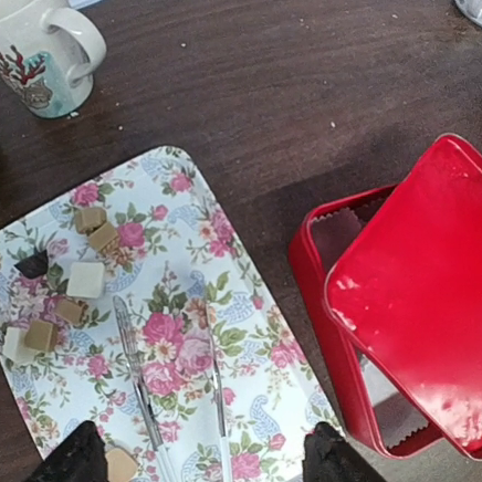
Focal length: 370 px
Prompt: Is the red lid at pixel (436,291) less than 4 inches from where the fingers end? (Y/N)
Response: N

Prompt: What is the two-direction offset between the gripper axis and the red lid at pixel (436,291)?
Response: 6.0 inches right and 1.0 inches down

